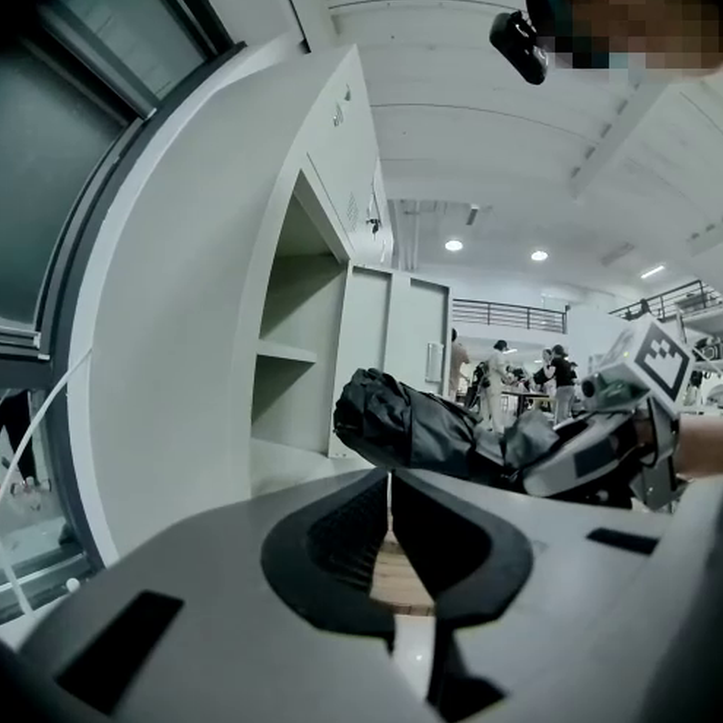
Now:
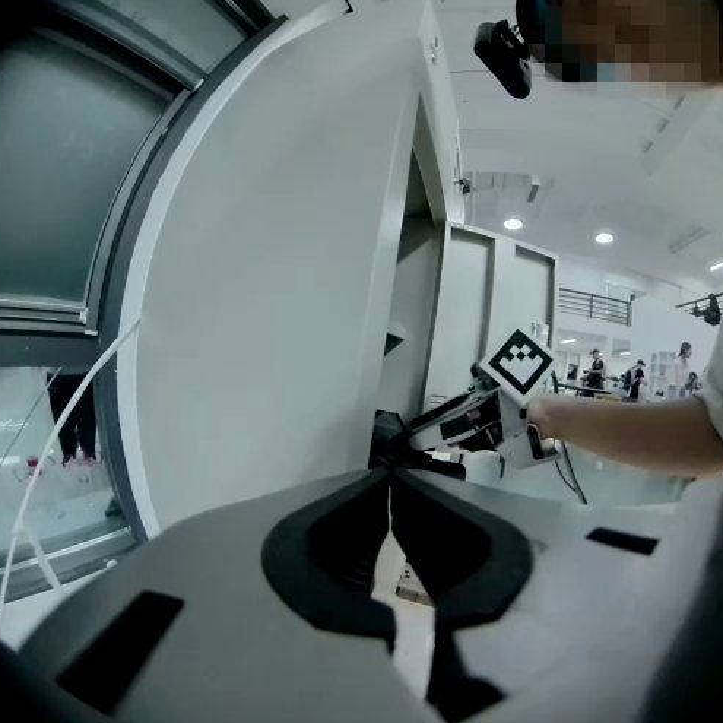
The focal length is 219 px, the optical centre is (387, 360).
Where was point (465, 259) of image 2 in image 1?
[365, 292]
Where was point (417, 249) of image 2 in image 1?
[326, 284]
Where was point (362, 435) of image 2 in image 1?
[238, 434]
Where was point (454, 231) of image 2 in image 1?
[356, 269]
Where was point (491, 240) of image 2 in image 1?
[389, 275]
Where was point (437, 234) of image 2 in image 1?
[342, 271]
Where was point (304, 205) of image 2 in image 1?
[198, 289]
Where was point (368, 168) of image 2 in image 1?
[235, 262]
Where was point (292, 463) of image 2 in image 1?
[197, 452]
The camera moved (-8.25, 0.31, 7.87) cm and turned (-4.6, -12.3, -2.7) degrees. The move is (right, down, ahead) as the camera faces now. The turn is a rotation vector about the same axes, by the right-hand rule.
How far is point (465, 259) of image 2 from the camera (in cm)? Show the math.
Match in image 1: (365, 292)
Lens distortion: too large to triangulate
Estimated depth ≈ 36.9 cm
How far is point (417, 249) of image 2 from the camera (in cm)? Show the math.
Match in image 1: (326, 284)
Lens distortion: too large to triangulate
Estimated depth ≈ 38.6 cm
